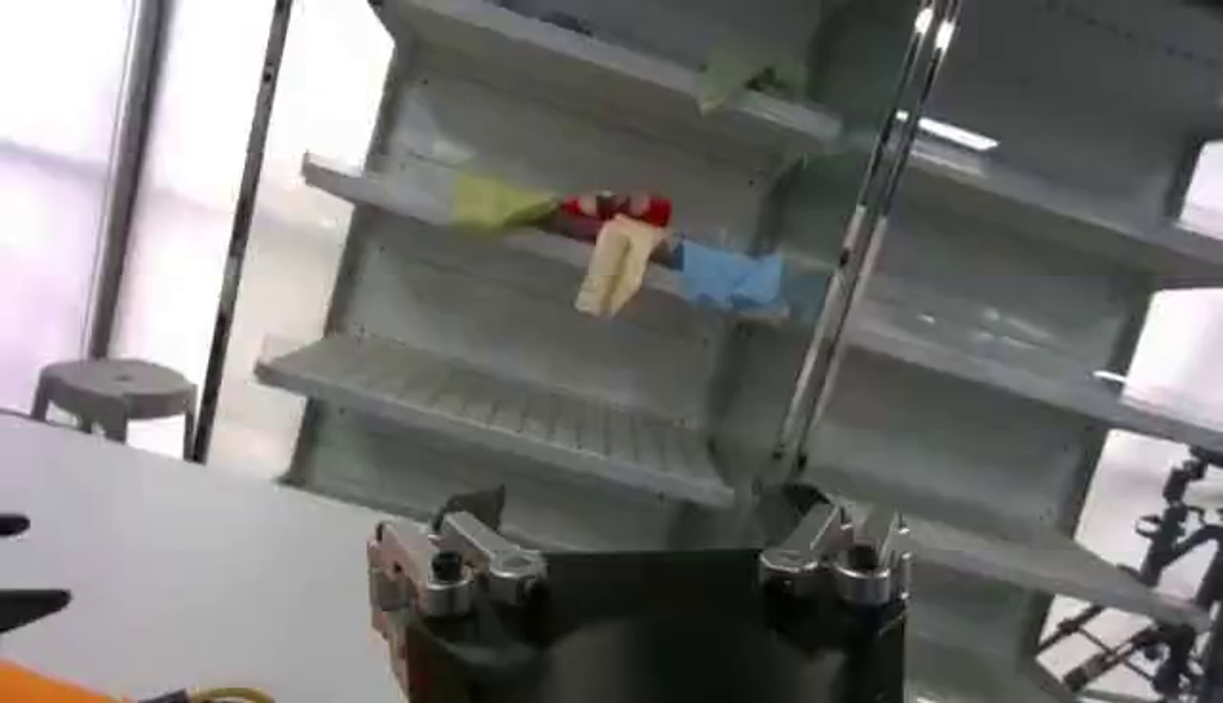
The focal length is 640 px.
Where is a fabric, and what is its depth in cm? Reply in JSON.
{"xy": [631, 237], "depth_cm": 110.5}
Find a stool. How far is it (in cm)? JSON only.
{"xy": [111, 392], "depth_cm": 138.9}
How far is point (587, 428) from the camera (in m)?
1.30
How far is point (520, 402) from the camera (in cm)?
134.6
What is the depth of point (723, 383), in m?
1.50
